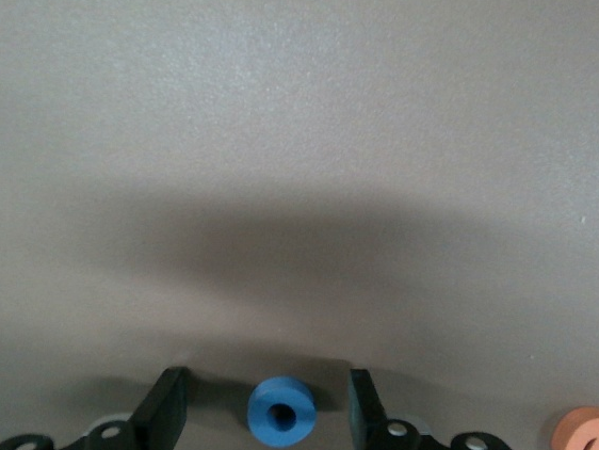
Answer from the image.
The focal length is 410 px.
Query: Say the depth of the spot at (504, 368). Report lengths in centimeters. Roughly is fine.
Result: about 16 centimeters
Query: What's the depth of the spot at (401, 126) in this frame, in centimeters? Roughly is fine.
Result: about 14 centimeters
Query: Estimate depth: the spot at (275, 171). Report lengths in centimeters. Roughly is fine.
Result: about 14 centimeters
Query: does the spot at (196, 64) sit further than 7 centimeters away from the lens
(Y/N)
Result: Y
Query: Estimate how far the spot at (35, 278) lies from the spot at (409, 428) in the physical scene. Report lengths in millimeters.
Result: about 131 millimeters
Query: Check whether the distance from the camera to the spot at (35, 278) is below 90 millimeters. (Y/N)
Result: N
